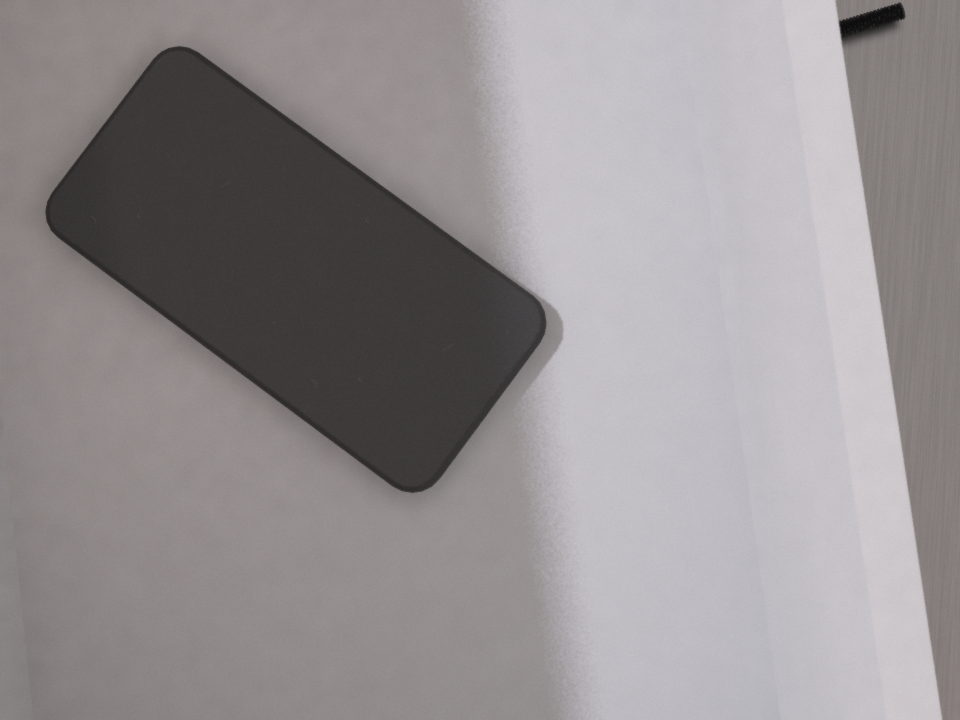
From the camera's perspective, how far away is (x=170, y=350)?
2.086 ft

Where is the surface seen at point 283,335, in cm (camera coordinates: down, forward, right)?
(-0.8, 62.6, -6.3)

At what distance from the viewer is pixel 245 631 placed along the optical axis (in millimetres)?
626

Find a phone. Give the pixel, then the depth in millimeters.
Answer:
[296, 269], 628 millimeters

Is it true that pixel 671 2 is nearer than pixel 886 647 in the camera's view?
No

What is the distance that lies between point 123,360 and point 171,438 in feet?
0.099

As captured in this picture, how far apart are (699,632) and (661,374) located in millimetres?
83

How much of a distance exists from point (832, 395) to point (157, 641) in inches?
11.30

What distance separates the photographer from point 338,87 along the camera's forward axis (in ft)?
2.106

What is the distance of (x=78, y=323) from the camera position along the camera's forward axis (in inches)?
25.11

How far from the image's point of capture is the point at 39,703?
0.626m

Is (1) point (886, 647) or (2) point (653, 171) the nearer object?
(1) point (886, 647)

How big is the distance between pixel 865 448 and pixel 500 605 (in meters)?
0.236

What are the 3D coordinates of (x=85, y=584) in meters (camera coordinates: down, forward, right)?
(0.073, 0.630, -0.128)

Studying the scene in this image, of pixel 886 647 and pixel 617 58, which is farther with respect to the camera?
pixel 617 58

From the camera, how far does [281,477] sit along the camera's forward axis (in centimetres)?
63.0

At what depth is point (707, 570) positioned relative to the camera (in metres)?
0.622

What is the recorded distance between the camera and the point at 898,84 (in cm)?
63.7
